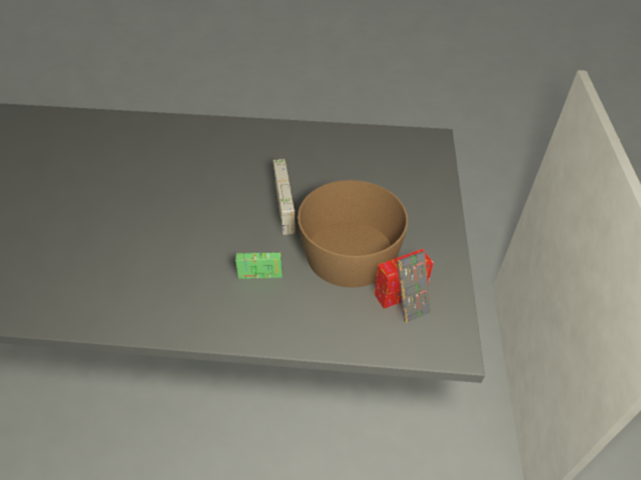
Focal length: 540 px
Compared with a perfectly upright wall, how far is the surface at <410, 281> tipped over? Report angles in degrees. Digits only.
24
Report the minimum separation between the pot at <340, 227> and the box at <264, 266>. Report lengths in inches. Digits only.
1.8
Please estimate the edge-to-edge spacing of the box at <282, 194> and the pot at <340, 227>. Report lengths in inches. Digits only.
1.0
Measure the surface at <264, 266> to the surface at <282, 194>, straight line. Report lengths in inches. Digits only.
7.0
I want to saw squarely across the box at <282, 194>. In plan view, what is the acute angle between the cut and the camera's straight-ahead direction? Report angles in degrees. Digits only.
81
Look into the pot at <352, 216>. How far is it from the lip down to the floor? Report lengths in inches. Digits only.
4.1
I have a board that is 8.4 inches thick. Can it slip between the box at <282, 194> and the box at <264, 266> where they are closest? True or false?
False
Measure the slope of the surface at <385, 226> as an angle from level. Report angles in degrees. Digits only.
79
